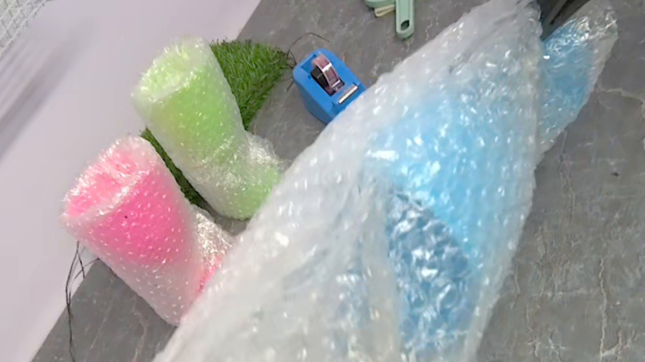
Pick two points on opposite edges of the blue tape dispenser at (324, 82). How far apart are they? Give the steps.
True size ≈ 6.1 cm
Endpoints: (304, 101), (345, 64)
Apparent size = √((345 − 304)² + (101 − 64)²) = 55 px
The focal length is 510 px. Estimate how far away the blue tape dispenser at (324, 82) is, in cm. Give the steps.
Depth = focal length × true size ÷ apparent size = 510 × 6.1 ÷ 55 = 56.6 cm
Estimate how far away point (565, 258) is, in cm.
38.5
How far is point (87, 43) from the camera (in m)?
0.691
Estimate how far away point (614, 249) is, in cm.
37.0
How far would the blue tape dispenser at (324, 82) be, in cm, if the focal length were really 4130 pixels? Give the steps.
Depth = focal length × true size ÷ apparent size = 4130 × 6.1 ÷ 55 = 458.1 cm
